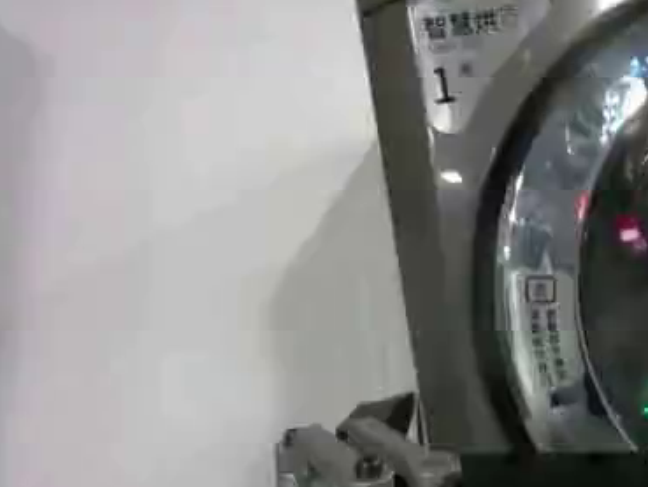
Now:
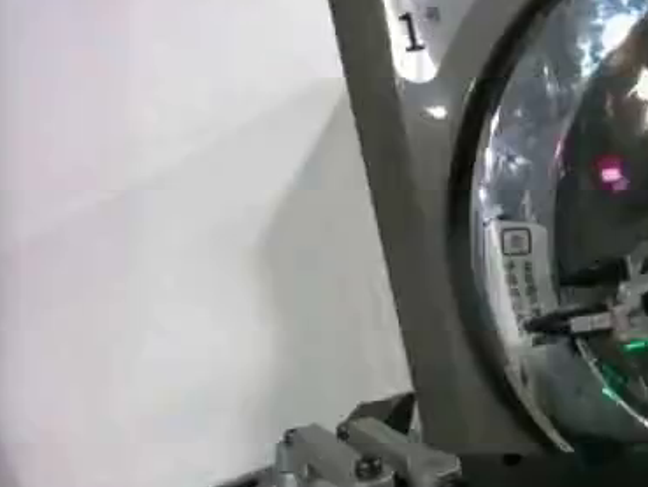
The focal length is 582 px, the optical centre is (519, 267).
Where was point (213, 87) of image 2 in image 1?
[240, 145]
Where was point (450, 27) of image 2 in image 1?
[480, 83]
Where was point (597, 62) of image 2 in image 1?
[622, 119]
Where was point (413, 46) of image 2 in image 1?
[445, 98]
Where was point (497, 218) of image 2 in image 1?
[523, 266]
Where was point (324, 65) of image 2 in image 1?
[350, 125]
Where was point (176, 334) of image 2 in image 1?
[181, 388]
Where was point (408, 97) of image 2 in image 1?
[438, 147]
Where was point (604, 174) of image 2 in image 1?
[623, 234]
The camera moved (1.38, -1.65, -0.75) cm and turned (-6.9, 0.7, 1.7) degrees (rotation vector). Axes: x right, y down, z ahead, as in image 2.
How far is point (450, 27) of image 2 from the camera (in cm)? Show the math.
Same point in image 1: (480, 83)
Lens distortion: small
With the camera's turn undone = (480, 83) rotated by (6.9, -0.7, -1.7) degrees = (464, 4)
Shift in y = 4 - 27 = -23 px
Pixels from centre = 4 - 267 = -263 px
Depth = (focal length · move down - pixels from centre · move ahead) / shift = (582 · (-1.65) - (-263) · (-0.75)) / (-23) = (-960.3 - 197.25) / (-23) = -1157.55 / (-23) = 50.3 cm
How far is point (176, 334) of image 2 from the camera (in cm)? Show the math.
Same point in image 1: (181, 388)
Lens distortion: small
With the camera's turn undone = (181, 388) rotated by (6.9, -0.7, -1.7) degrees = (180, 327)
Shift in y = 327 - 334 = -7 px, too small to triangulate
Depth by eye ≈ 128.1 cm
